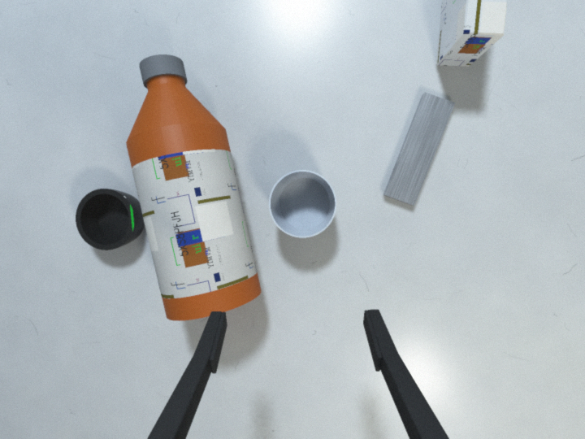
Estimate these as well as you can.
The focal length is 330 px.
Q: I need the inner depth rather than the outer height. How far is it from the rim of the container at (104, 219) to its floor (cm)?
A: About 1.9 cm
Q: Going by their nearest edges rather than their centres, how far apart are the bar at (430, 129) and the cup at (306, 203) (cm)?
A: About 4.0 cm
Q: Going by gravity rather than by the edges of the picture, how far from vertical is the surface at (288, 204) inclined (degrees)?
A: About 90 deg
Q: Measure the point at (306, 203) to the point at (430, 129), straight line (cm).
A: About 10.9 cm
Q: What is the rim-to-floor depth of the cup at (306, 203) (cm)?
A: About 3.4 cm
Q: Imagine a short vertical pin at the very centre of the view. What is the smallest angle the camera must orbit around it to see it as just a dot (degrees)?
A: About 6 deg
